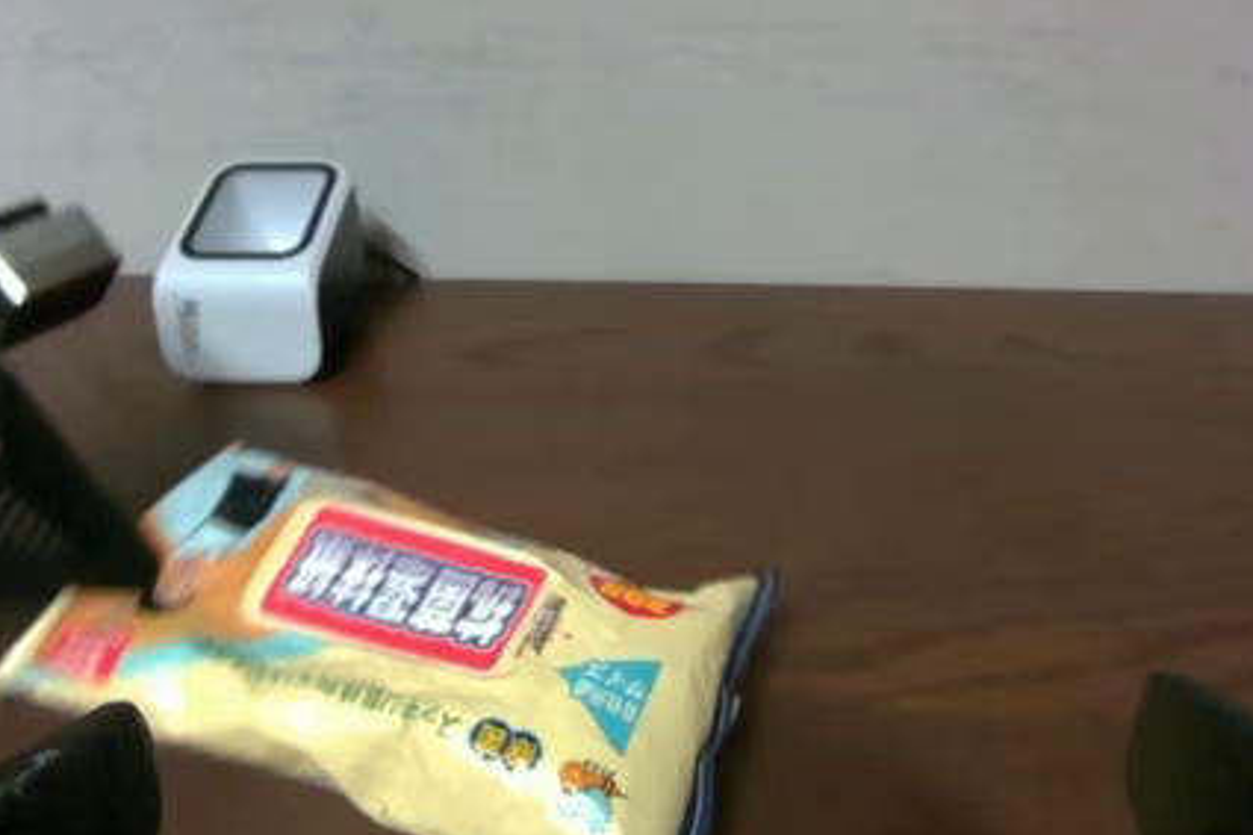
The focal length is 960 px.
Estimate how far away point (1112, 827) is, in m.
0.266
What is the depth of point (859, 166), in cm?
55.1
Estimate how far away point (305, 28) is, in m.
0.539
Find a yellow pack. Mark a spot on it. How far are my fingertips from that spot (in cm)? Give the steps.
Where the fingertips would meet: pixel (617, 778), depth ≈ 9.5 cm
Yellow pack: pixel (381, 650), depth ≈ 27.4 cm
Forward = object depth - fingertip depth = 27.4 - 9.5 = 17.9 cm
Right of the fingertips ≈ -6.8 cm
Down from the fingertips ≈ 2.9 cm
Total distance = sqrt(forward^2 + right^2 + down^2) = sqrt(17.9^2 + (-6.8)^2 + 2.9^2) = 19.4 cm
